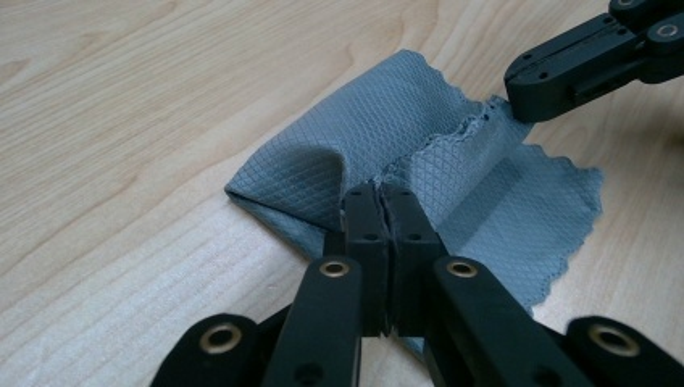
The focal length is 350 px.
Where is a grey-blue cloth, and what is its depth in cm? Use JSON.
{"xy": [397, 131], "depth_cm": 14.1}
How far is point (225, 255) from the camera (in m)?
0.13
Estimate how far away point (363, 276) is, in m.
0.08
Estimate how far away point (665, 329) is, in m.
0.14
